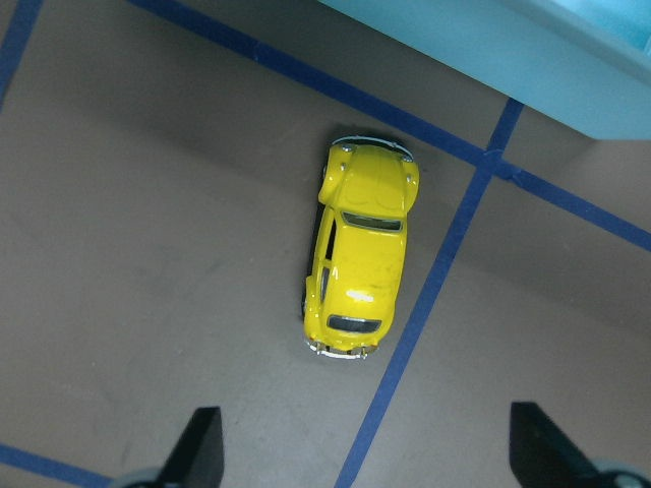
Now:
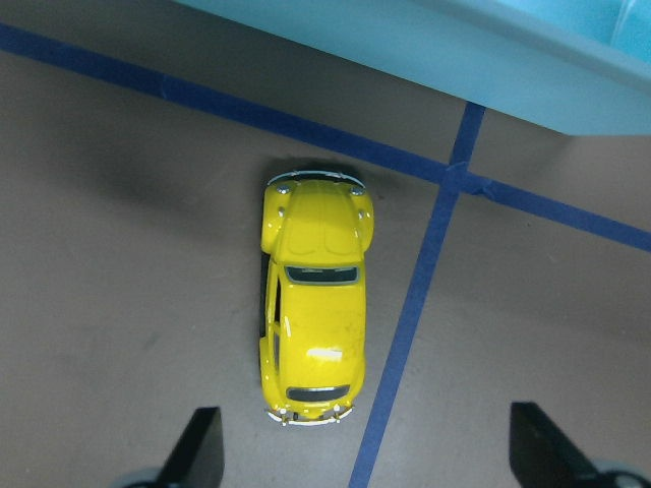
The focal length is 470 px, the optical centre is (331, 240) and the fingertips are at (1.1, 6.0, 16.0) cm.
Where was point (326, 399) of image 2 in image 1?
[359, 330]
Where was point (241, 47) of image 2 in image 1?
[326, 26]
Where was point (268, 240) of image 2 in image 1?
[327, 191]
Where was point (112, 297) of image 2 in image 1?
[186, 224]
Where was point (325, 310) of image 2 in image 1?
[371, 251]
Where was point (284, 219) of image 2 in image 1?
[344, 172]
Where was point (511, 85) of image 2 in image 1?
[550, 82]
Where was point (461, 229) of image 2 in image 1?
[489, 208]
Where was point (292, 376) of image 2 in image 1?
[335, 304]
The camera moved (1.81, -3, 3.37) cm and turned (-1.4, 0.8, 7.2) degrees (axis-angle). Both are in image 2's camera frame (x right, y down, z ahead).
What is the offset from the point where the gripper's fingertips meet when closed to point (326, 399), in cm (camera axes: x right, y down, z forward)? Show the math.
In image 1: (359, 330)
Lens distortion: small
With the camera's turn undone = (359, 330) rotated by (1.4, -0.8, -7.2) degrees = (363, 314)
Shift in y = 314 − 399 = -85 px
Pixels from centre = 314 − 240 = 74 px
Depth = (focal length × move down − pixels from centre × move ahead) / shift = (470 × (-3) − 74 × 3.37) / (-85) = (-1410 − 249.38) / (-85) = -1659.38 / (-85) = 19.5 cm
Right of the camera = (x − centre x) × depth / focal length = (326 − 331) × 19.5 / 470 = -0.2 cm
Down from the camera = (y − centre y) × depth / focal length = (399 − 240) × 19.5 / 470 = 6.6 cm
From the fingertips = (right, down, depth) − fingertips = (-0.2, 6.6, 19.5) − (1.1, 6.0, 16.0) = (-1.3, 0.6, 3.5) cm
Between the fingers? no
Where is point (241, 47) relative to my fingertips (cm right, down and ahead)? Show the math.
In image 1: (326, 26)
Lens distortion: small
With the camera's turn undone = (326, 26) rotated by (1.4, -0.8, -7.2) degrees = (292, 15)
Shift in x = 292 − 241 = 51 px
Pixels from centre = 292 − 331 = -39 px
Depth = (focal length × move right − pixels from centre × move ahead) / shift = (470 × 1.81 − (-39) × 3.37) / 51 = (850.7 − (-131.43)) / 51 = 982.13 / 51 = 19.3 cm
Right of the camera = (x − centre x) × depth / focal length = (241 − 331) × 19.3 / 470 = -3.7 cm
Down from the camera = (y − centre y) × depth / focal length = (47 − 240) × 19.3 / 470 = -7.9 cm
From the fingertips = (right, down, depth) − fingertips = (-3.7, -7.9, 19.3) − (1.1, 6.0, 16.0) = (-4.8, -13.9, 3.3) cm
Between the fingers? no
